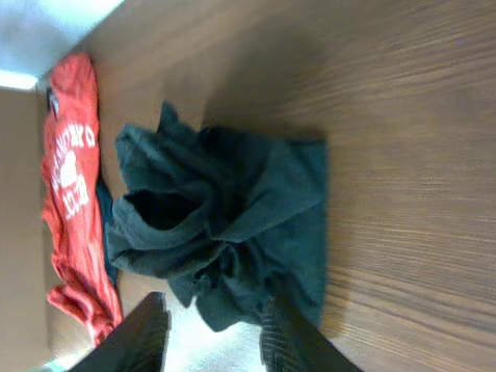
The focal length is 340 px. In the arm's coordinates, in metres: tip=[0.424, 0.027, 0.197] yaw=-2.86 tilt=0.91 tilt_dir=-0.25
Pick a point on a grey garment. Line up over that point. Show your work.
Grey garment: pixel (215, 228)
Going straight down, the gripper lands at: (436, 233)
Error right in the image: about -0.135 m
Error up in the image: about -0.003 m
Image right, in the arm's axes = (cos(yaw), sin(yaw)) = (cos(-2.86), sin(-2.86)) = (-0.961, -0.278)
Image up, in the arm's axes = (-sin(yaw), cos(yaw)) = (0.278, -0.961)
Move = error right * image right + error up * image up = -0.135 * (-0.961, -0.278) + (-0.003) * (0.278, -0.961) = (0.129, 0.040) m
Goal = tip + move = (0.424, 0.027) + (0.129, 0.040) = (0.553, 0.067) m
Length of the move = sqrt(0.129^2 + 0.040^2) = 0.135 m
Lined up already (within 0.02 m)? 0.135 >= 0.02, so no
